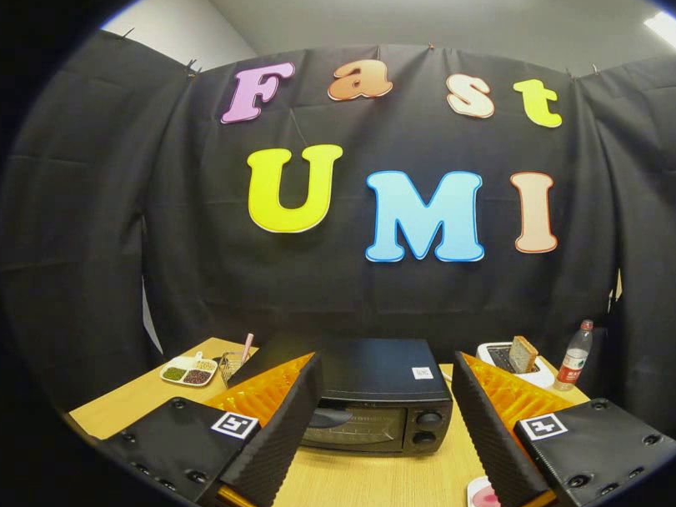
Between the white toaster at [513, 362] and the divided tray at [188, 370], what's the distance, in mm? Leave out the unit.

771

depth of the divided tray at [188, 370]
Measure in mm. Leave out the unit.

559

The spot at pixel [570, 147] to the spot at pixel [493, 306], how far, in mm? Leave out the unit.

741

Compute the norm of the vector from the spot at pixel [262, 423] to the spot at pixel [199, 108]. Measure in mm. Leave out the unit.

1304

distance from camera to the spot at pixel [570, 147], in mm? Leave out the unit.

617

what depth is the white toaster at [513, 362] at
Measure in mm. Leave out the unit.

403

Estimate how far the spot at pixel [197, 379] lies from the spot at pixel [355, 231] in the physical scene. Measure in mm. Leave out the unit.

654

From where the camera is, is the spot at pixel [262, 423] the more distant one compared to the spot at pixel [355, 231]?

No.

